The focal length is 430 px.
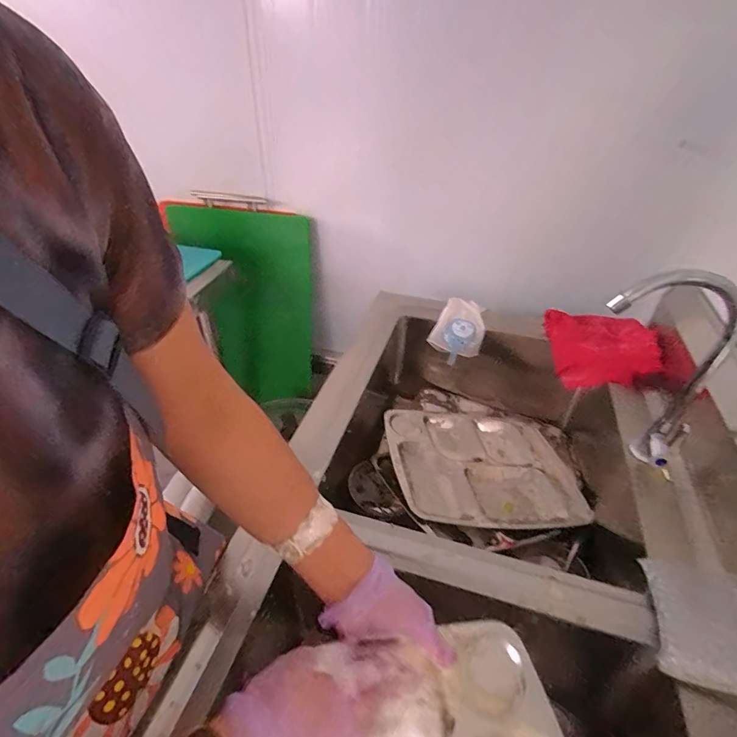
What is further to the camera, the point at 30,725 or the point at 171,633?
the point at 171,633

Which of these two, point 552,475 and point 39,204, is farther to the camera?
point 552,475

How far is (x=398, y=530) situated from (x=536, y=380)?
68.7 cm

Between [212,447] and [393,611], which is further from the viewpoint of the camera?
[393,611]

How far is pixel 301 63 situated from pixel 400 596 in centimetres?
109.0

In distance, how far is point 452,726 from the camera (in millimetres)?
356

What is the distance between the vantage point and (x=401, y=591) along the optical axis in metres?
0.39

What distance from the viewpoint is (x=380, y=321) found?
111.4 cm

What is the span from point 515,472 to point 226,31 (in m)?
1.14

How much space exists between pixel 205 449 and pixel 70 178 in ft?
0.70

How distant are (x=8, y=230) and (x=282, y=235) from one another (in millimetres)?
1034

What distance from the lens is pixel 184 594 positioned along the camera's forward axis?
1.289 feet

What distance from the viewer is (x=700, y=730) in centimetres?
39.0

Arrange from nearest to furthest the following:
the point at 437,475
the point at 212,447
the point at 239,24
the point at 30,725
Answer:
the point at 30,725 → the point at 212,447 → the point at 437,475 → the point at 239,24

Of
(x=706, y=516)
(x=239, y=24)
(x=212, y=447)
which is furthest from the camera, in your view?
(x=239, y=24)

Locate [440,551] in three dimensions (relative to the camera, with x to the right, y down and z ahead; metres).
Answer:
(0.084, 0.214, 0.502)

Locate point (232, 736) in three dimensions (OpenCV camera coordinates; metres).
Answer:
(-0.093, 0.252, 0.294)

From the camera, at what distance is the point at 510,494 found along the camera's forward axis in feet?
2.40

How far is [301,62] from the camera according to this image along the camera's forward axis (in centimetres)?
97.6

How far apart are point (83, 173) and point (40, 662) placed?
195 mm

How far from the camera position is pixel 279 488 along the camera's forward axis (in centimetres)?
35.9

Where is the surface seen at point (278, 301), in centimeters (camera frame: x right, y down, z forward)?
(-26.5, -19.7, 125.6)

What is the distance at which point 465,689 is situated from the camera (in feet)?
1.22
